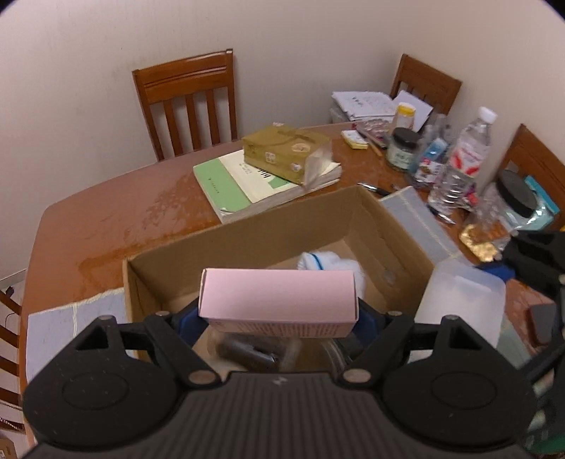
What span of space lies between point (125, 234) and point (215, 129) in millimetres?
744

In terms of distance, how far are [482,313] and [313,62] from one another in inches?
46.43

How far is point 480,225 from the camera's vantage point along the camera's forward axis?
361 mm

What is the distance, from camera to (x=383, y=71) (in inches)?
43.18

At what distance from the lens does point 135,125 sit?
34.58 inches

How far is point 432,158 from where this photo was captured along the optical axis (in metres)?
0.422

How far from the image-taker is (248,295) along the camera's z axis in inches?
4.84

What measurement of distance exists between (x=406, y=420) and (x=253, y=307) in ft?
0.289

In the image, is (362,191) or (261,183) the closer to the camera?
(362,191)

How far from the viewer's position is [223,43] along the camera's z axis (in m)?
0.779

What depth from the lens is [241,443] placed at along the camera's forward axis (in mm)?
38

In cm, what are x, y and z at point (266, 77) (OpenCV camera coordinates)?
(-5.5, -67.5, 96.0)

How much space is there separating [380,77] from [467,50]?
0.524 metres

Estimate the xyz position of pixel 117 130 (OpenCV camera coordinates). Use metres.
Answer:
(-0.656, -0.435, 0.853)

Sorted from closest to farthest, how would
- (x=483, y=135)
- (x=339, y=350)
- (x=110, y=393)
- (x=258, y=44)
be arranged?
1. (x=110, y=393)
2. (x=339, y=350)
3. (x=483, y=135)
4. (x=258, y=44)

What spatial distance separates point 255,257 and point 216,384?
268mm

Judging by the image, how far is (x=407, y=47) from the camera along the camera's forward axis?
3.224ft

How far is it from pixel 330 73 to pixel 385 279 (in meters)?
1.094

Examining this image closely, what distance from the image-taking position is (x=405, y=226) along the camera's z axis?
40.9cm

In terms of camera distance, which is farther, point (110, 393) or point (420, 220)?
point (420, 220)

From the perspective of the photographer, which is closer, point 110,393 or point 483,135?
point 110,393

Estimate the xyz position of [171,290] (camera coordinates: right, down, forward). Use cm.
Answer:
(-13.4, 6.4, 30.2)

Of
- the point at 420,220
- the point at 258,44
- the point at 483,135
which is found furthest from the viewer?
the point at 258,44
